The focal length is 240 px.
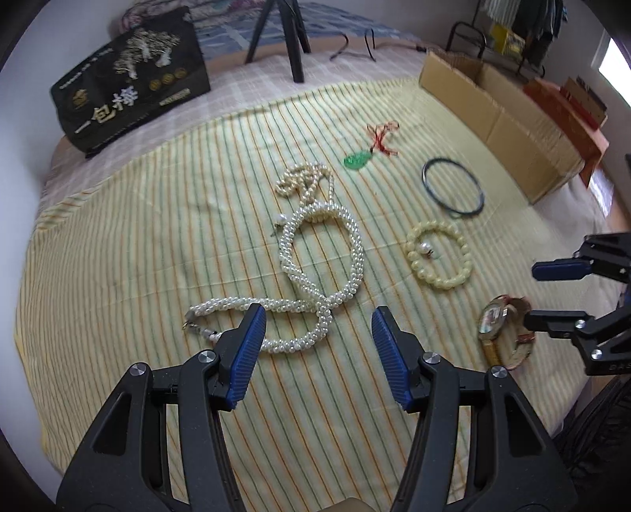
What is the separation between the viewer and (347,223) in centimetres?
17.8

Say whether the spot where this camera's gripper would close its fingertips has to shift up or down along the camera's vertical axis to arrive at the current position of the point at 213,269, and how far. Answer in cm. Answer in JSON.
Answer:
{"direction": "up", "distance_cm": 2.0}

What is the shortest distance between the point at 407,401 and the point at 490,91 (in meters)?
0.496

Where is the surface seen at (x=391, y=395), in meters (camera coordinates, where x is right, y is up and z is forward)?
(0.048, -0.094, 0.130)

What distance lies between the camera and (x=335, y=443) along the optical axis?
0.116 meters

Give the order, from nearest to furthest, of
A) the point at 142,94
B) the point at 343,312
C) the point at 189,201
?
the point at 343,312, the point at 189,201, the point at 142,94

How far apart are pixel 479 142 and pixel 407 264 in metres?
0.213

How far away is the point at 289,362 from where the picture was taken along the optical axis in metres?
0.138

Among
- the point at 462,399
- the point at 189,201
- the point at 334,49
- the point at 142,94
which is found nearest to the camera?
the point at 462,399

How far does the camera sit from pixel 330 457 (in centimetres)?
11.1

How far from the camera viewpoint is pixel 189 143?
0.716ft

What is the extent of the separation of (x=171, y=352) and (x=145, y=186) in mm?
161

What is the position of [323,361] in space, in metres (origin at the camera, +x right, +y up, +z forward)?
(0.004, -0.070, 0.140)

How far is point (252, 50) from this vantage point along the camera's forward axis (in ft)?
0.996

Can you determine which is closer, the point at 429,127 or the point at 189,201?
the point at 189,201

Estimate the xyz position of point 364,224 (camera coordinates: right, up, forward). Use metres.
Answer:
(0.036, 0.018, 0.180)

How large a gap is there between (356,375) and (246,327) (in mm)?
83

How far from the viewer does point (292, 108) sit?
0.799 feet

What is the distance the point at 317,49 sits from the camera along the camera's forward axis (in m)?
0.349

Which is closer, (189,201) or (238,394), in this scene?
(238,394)

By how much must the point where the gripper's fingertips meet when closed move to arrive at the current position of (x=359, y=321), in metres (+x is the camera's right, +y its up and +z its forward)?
(0.028, -0.012, 0.020)

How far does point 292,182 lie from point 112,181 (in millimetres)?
212

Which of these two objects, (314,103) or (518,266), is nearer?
(518,266)

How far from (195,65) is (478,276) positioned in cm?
41.4

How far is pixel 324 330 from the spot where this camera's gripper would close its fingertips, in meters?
0.021

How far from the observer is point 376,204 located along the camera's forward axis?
187mm

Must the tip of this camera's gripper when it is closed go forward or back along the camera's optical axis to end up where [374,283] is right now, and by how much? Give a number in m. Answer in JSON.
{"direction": "forward", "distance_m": 0.030}
